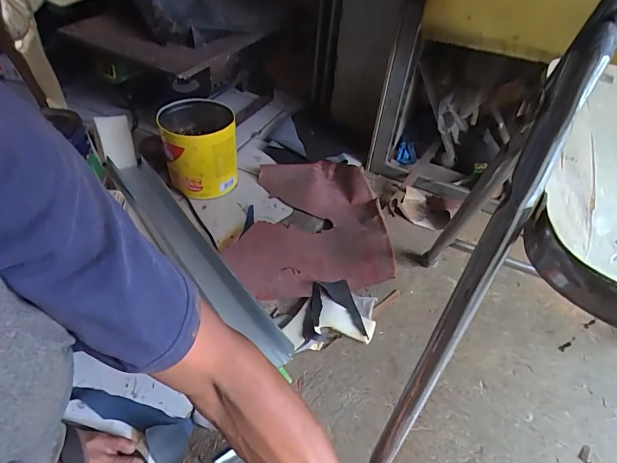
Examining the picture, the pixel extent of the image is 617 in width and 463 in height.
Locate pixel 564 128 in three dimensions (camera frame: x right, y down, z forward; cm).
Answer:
(15.3, -6.2, 23.1)

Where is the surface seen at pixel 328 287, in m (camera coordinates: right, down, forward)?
(0.038, 0.103, 0.715)

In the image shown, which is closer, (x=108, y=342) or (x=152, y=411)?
(x=108, y=342)

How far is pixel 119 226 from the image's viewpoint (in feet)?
0.769

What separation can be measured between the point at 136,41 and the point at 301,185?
43.0 centimetres

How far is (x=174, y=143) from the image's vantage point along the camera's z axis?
28.57 inches

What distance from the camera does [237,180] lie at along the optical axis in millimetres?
851

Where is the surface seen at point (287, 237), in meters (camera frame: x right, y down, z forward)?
(-0.043, 0.012, 0.770)

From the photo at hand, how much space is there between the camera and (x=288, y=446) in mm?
341

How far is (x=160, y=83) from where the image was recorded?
838mm

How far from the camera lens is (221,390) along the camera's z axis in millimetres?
316

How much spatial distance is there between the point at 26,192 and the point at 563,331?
79.9 cm

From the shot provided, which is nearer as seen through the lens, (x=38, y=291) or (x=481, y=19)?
(x=38, y=291)

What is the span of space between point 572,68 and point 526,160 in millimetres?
57

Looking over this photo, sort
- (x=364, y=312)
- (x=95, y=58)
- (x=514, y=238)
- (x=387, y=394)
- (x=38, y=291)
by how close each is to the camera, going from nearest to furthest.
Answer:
(x=38, y=291) < (x=514, y=238) < (x=387, y=394) < (x=364, y=312) < (x=95, y=58)

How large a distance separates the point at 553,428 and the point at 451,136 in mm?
629

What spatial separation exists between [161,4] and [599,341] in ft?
3.275

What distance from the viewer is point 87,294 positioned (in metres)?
0.218

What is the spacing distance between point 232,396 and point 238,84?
91.7cm

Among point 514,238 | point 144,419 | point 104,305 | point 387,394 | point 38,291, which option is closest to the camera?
point 38,291

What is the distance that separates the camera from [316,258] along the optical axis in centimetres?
74.8

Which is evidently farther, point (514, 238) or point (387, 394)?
point (387, 394)

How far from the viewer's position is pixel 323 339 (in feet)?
2.095
